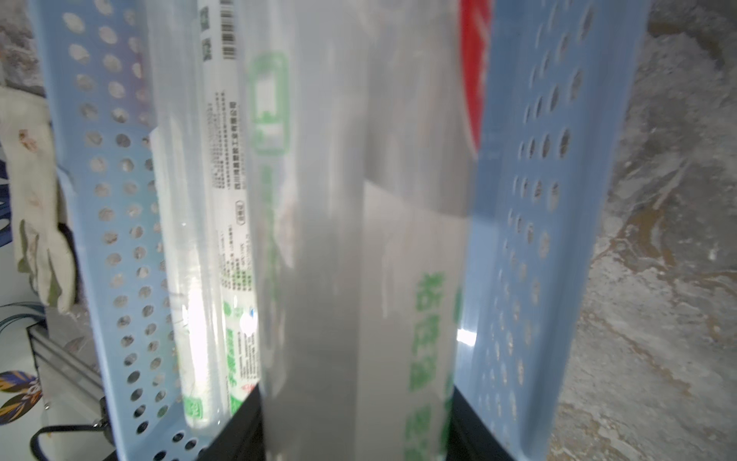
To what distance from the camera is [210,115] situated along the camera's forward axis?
146 millimetres

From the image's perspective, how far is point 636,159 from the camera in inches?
4.88

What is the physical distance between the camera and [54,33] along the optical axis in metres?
0.144

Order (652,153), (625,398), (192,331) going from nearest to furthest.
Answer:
(652,153), (625,398), (192,331)

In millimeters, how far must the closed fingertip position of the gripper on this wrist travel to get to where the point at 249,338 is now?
103

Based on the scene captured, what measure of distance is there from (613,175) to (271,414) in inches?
6.92

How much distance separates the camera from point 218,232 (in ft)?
0.526

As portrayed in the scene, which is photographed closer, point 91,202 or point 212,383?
point 91,202

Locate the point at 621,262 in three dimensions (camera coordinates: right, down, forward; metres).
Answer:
(0.136, 0.018, 0.133)

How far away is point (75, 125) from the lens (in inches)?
5.87

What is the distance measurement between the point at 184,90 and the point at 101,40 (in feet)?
0.221

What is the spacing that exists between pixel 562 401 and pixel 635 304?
66mm

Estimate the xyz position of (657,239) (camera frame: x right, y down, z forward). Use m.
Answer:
(0.147, 0.007, 0.126)

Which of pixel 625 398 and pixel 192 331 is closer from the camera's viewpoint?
pixel 625 398

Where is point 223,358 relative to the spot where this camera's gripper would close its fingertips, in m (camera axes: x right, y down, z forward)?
(-0.100, 0.041, 0.096)

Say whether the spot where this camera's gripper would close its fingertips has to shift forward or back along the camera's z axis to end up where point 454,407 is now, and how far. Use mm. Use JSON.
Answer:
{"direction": "back", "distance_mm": 26}

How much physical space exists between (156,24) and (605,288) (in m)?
0.276

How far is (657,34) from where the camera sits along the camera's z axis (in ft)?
0.376

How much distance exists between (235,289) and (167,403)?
0.457 feet

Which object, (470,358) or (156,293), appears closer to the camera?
(470,358)

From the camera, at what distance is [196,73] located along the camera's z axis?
14.7 centimetres

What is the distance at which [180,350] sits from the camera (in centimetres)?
19.3

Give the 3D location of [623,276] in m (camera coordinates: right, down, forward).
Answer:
(0.138, 0.025, 0.133)

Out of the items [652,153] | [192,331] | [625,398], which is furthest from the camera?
[192,331]

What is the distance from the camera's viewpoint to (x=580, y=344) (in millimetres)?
145

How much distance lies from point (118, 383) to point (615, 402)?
12.49 inches

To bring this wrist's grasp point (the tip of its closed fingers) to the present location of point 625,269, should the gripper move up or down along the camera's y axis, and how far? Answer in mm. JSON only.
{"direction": "up", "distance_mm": 29}
